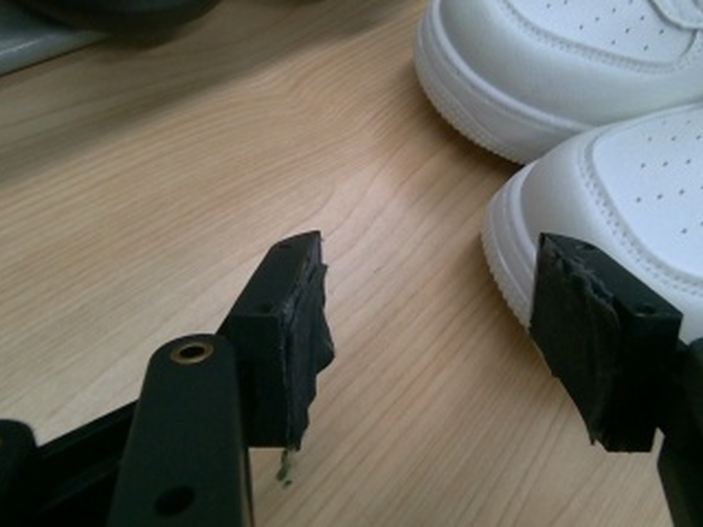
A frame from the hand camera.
In this image, the depth of the spot at x=477, y=372 is roughly 16.8 cm.
Of the spot at x=528, y=396 and the spot at x=262, y=460, the one with the larger depth is the spot at x=528, y=396.
The spot at x=119, y=440 is at a depth of 6.8 cm.
Between the spot at x=521, y=102 and the spot at x=71, y=306, the one that lies farther from the camera is the spot at x=521, y=102.
Looking through the camera, the spot at x=539, y=444 is about 16.2 cm away.
The straight-line distance between the spot at x=119, y=440 and the spot at x=521, y=102 is 17.1 cm.
